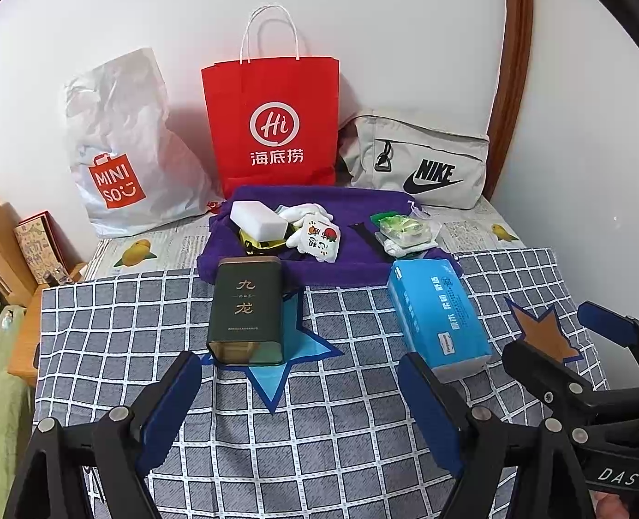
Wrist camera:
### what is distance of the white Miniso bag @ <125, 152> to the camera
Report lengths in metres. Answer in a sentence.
Seen from the camera, the white Miniso bag @ <125, 152> lies at a depth of 0.332 m.

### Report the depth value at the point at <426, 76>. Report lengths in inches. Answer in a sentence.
From the viewpoint of this photo, the point at <426, 76> is 21.2 in away.

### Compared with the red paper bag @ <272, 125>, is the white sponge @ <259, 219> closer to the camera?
yes

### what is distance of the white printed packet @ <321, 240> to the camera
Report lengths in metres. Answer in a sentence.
Seen from the camera, the white printed packet @ <321, 240> lies at a depth of 0.419 m.

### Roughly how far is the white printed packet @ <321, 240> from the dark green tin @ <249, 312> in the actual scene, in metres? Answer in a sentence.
The 3D distance between the white printed packet @ <321, 240> and the dark green tin @ <249, 312> comes to 0.172 m.

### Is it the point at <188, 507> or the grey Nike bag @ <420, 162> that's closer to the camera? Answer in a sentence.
In this photo, of the point at <188, 507> and the grey Nike bag @ <420, 162>, the one closer to the camera is the point at <188, 507>.

